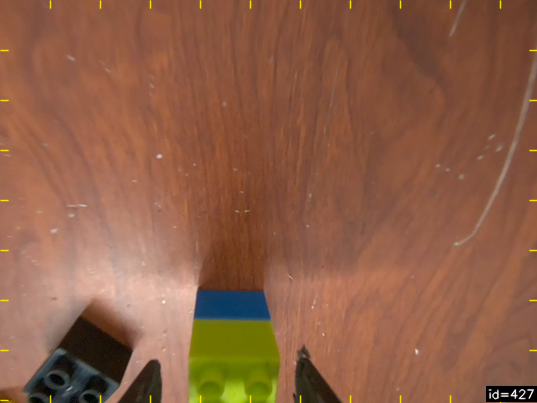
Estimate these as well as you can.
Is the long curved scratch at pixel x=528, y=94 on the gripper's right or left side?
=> Right
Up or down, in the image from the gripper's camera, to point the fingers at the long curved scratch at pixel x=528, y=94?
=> Up
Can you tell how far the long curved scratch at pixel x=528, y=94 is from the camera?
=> 3.8 inches
